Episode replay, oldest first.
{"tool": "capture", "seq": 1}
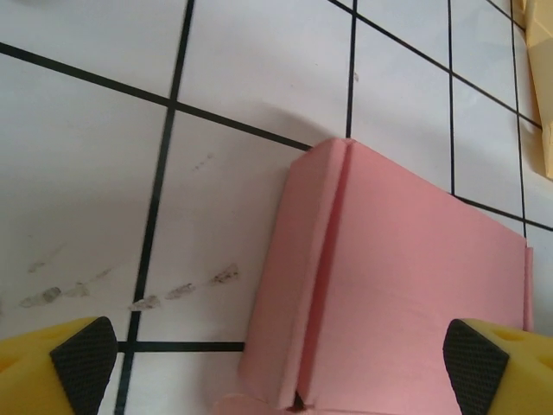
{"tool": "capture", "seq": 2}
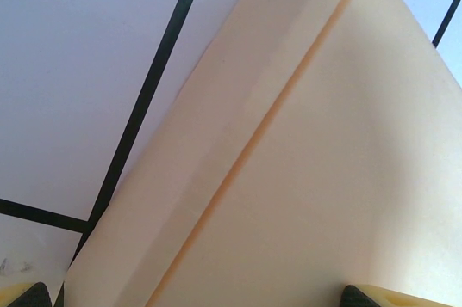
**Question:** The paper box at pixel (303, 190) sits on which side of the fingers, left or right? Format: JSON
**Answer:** {"value": "right"}

